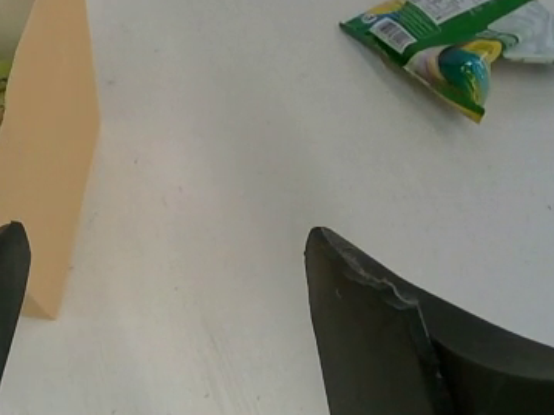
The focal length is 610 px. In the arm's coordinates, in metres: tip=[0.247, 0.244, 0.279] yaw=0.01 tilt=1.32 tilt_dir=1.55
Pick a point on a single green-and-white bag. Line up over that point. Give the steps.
Single green-and-white bag: pixel (462, 33)
Going straight down, the gripper lands at: (138, 370)
Error right in the image: about 0.235 m
Error up in the image: about 0.245 m
Image right, in the arm's axes = (cos(yaw), sin(yaw)) = (cos(0.01), sin(0.01)) = (1.000, 0.010)
Image up, in the arm's axes = (-sin(yaw), cos(yaw)) = (-0.010, 1.000)
Move = error right * image right + error up * image up = 0.235 * (1.000, 0.010) + 0.245 * (-0.010, 1.000) = (0.233, 0.247) m
New position = tip + move = (0.247, 0.244) + (0.233, 0.247) = (0.480, 0.491) m
Distance to move = sqrt(0.233^2 + 0.247^2) = 0.340 m
Already lined up (within 0.02 m)? 0.340 >= 0.02, so no
